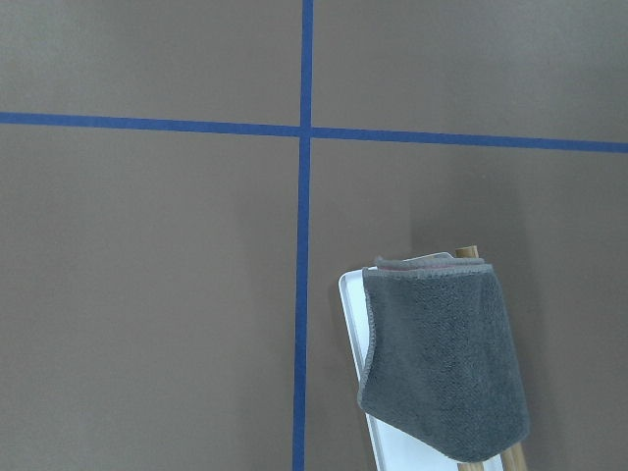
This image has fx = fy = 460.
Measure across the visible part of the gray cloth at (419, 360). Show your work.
Actual span ≈ 9.6 cm
Edges: (366, 360), (516, 360)
Apparent span = 516 − 366 = 150 px
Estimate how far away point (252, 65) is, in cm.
40.8
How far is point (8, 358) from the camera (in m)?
0.366
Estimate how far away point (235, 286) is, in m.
0.388
